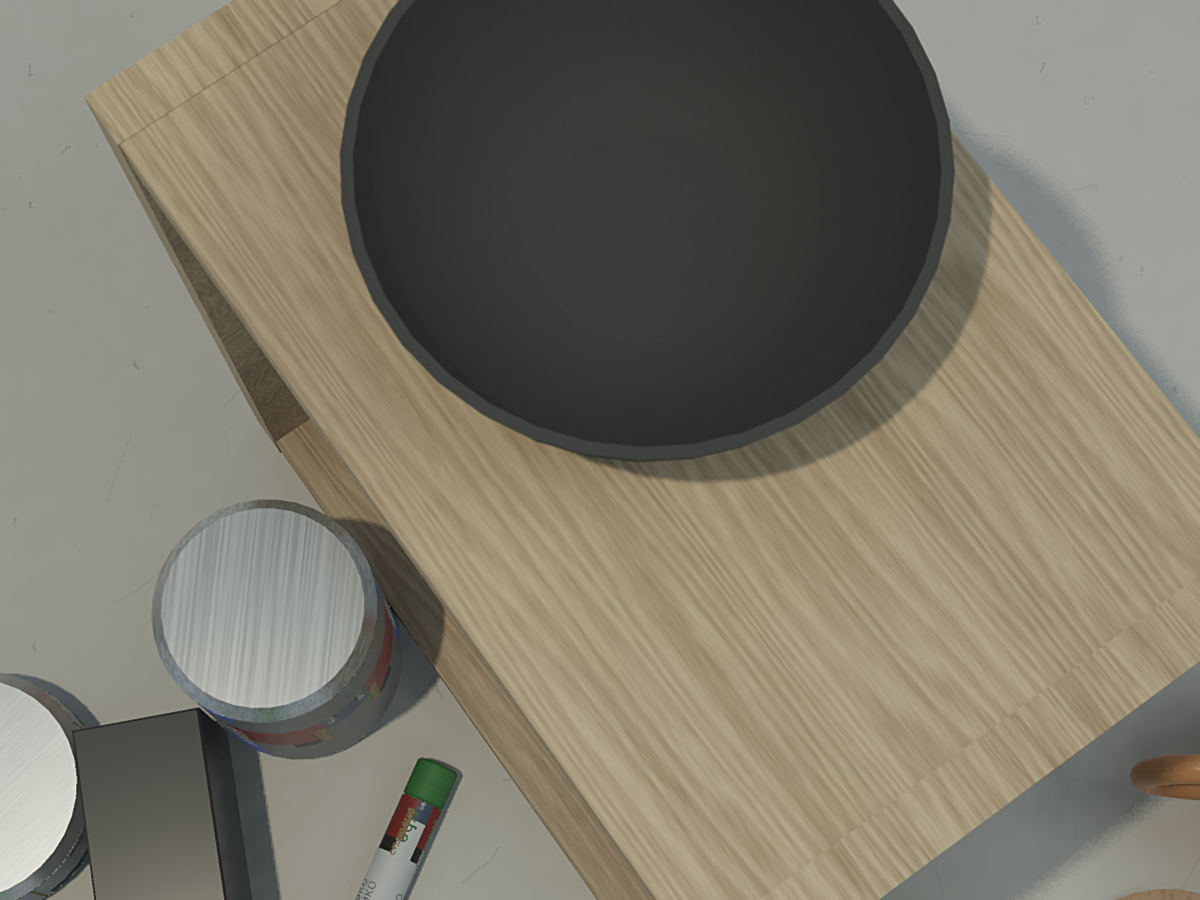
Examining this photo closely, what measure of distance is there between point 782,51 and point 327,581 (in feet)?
0.90

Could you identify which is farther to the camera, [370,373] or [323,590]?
[323,590]

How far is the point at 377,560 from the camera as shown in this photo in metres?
0.87

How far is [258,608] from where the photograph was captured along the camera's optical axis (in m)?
0.77

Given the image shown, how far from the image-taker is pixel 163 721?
0.80 metres

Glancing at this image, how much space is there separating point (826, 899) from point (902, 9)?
1.603 feet

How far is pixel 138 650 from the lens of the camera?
87.4 centimetres

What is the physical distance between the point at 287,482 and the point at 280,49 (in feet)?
1.04

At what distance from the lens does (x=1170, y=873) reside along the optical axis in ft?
2.80

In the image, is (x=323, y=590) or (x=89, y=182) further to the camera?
(x=89, y=182)

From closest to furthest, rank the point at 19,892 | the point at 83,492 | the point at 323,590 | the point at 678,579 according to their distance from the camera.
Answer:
the point at 678,579
the point at 323,590
the point at 19,892
the point at 83,492

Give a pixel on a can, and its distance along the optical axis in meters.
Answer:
(278, 628), 0.765 meters

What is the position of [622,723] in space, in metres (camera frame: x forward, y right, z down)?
(0.553, 0.005, 0.064)

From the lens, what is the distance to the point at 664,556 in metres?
0.56

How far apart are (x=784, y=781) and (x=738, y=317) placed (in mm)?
112

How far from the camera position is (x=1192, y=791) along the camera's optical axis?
838 mm

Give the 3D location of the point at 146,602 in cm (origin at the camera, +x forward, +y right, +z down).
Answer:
(87.8, -16.9, 5.7)

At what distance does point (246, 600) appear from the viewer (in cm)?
76.7
